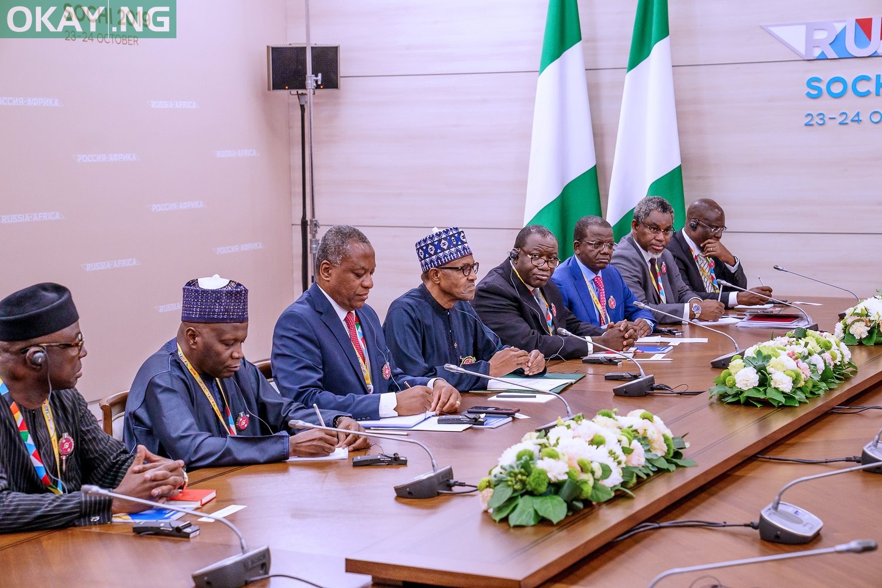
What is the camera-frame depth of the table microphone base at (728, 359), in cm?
394.1
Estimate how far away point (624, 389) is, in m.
3.465
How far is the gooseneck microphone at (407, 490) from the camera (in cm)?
232.0
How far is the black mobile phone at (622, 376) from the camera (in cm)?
374.4
